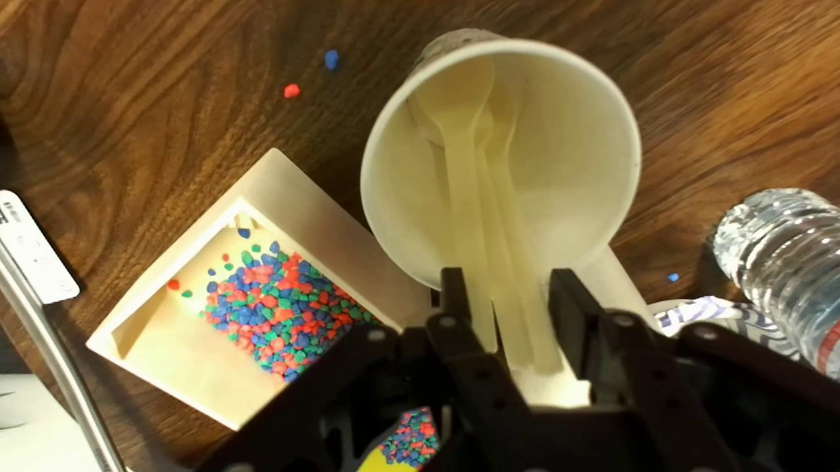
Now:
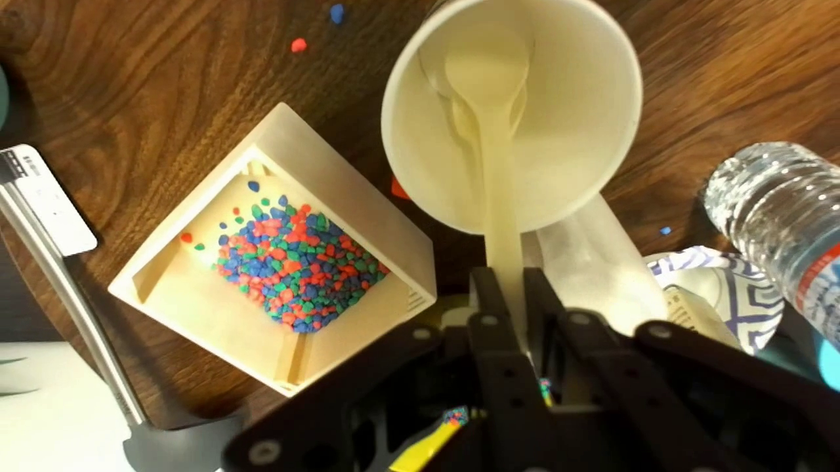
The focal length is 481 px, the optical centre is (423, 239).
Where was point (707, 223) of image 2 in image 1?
[716, 270]
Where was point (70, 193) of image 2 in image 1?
[52, 239]
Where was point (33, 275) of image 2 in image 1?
[12, 323]
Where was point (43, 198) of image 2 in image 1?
[24, 245]
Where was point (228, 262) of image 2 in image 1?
[216, 310]
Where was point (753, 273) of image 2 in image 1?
[767, 324]
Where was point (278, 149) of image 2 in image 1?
[266, 199]
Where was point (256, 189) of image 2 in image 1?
[246, 235]
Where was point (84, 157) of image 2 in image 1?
[68, 202]
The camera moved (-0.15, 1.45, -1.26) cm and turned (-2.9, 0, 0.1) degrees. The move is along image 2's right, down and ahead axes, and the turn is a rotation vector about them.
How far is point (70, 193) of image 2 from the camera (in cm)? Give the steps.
In image 1: (52, 239)
Lens distortion: small
With the camera's turn undone = (52, 239) rotated by (2.9, 0, -0.1) degrees = (52, 215)
Disparity in y = 215 - 193 = 22 px
Pixels from centre = 215 - 239 = -24 px
Depth = (focal length · move down - pixels from centre · move ahead) / disparity = (481 · 1.45 - (-24) · (-1.26)) / 22 = (697.45 - 30.24) / 22 = 667.21 / 22 = 30.3 cm
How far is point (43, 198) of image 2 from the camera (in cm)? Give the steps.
In image 1: (24, 245)
Lens distortion: small
With the camera's turn undone = (24, 245) rotated by (2.9, 0, -0.1) degrees = (24, 221)
Disparity in y = 221 - 198 = 23 px
Pixels from centre = 221 - 239 = -18 px
Depth = (focal length · move down - pixels from centre · move ahead) / disparity = (481 · 1.45 - (-18) · (-1.26)) / 23 = (697.45 - 22.68) / 23 = 674.77 / 23 = 29.3 cm
